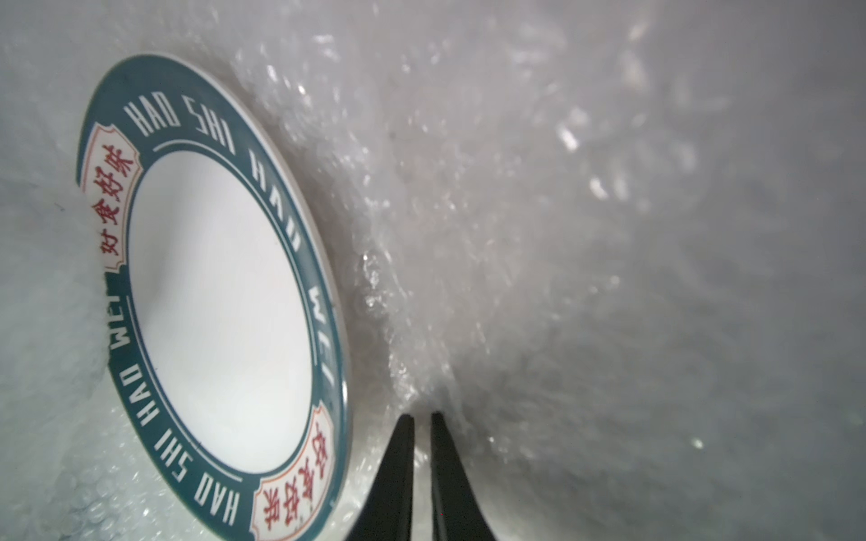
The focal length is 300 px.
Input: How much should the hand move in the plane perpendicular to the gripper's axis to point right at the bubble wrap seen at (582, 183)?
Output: 1.3 in to the right, 2.9 in up
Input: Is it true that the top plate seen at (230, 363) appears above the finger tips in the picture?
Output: yes
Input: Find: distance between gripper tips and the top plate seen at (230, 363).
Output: 3.8 in
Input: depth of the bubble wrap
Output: 2.5 in
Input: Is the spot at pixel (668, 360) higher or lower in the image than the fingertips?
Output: higher
